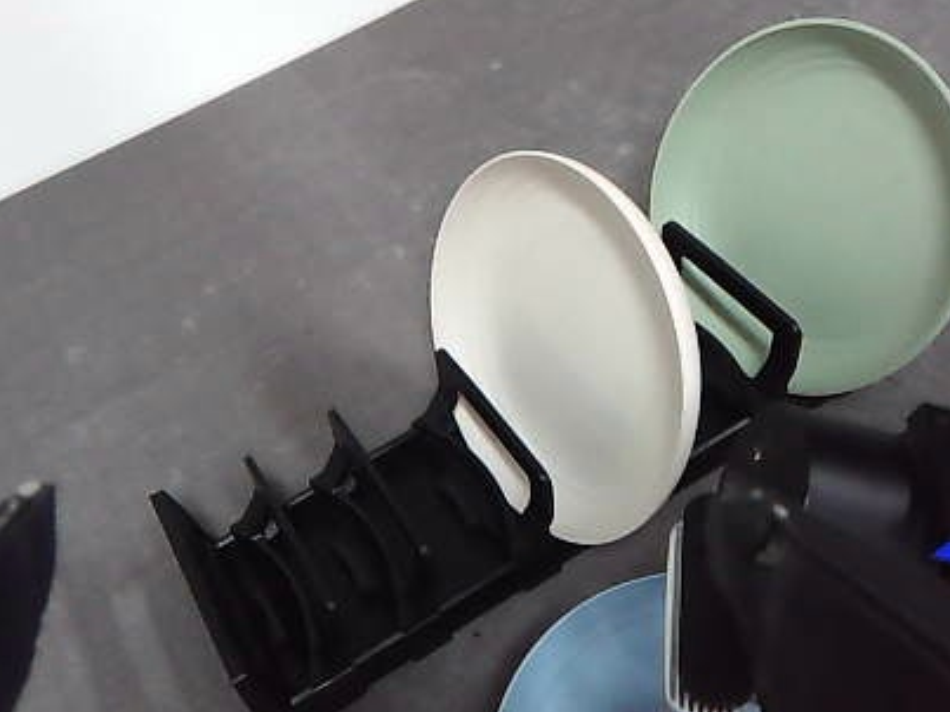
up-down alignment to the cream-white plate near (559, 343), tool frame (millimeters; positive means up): -146
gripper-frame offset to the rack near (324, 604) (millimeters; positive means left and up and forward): (33, -268, 344)
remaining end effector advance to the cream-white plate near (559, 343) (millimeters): 400
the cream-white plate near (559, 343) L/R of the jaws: right
